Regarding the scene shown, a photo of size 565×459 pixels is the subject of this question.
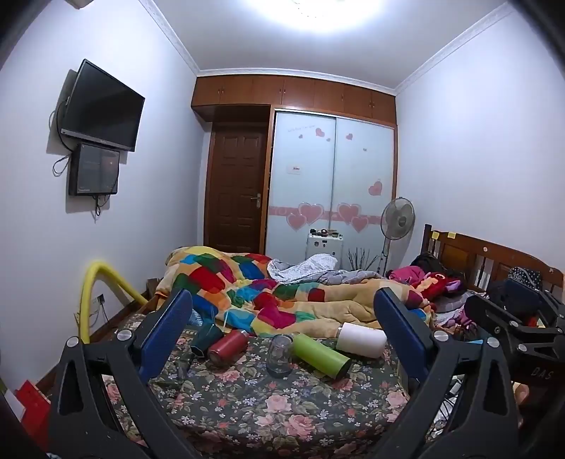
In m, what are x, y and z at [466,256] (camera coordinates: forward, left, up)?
(1.089, -1.264, -0.202)

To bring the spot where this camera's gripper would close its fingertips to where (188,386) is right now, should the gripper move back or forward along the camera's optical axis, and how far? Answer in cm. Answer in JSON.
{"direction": "forward", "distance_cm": 23.0}

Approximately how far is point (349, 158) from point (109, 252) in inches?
98.13

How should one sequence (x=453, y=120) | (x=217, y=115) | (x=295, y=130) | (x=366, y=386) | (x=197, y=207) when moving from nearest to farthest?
(x=366, y=386), (x=453, y=120), (x=295, y=130), (x=217, y=115), (x=197, y=207)

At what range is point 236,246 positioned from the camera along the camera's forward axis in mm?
3058

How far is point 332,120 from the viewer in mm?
2273

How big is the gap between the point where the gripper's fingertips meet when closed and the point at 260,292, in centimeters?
92.9

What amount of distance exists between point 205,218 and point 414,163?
2806 millimetres

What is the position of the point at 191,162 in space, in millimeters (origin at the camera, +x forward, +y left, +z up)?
(2556, 1194, 839)

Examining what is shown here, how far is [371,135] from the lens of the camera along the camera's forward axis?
7.499ft

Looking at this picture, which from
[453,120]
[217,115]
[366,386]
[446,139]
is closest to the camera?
[366,386]

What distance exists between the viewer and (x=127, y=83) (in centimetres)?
99.2

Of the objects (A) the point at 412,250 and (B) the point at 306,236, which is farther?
(B) the point at 306,236

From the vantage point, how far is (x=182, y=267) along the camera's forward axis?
993 millimetres

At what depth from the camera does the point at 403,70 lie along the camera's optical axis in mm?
1609

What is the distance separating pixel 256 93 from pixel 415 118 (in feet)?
5.967

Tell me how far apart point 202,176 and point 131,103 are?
1895 mm

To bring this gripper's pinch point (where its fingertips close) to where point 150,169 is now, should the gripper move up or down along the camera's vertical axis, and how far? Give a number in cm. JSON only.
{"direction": "up", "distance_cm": 55.5}

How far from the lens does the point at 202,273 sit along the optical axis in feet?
3.165

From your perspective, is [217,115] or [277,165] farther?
[217,115]

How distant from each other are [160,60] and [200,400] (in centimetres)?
228.6

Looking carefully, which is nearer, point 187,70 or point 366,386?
point 366,386

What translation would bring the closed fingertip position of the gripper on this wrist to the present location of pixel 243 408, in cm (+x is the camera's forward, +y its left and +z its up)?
(19.8, 8.2, -34.1)

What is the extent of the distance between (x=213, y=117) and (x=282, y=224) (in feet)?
5.829

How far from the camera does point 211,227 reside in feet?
9.967

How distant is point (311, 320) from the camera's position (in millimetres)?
824

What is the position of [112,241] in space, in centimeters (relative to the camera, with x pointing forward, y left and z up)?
(118.8, 120.7, -9.8)
